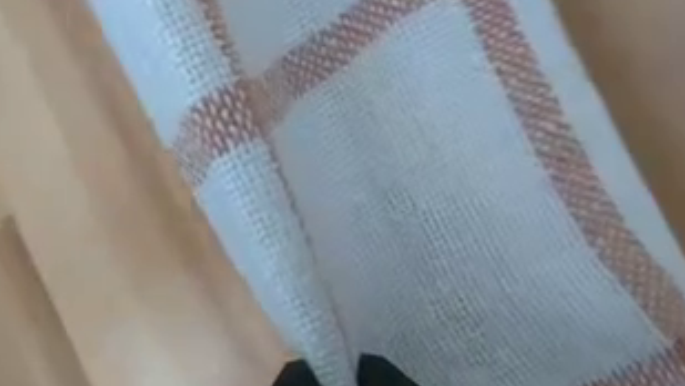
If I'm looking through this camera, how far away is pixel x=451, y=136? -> 11.6 cm.
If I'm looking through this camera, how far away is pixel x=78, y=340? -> 23.9 cm.
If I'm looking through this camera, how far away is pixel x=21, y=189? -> 23.8 cm.
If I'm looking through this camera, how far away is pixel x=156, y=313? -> 21.5 cm.
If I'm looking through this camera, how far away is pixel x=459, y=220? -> 11.4 cm.
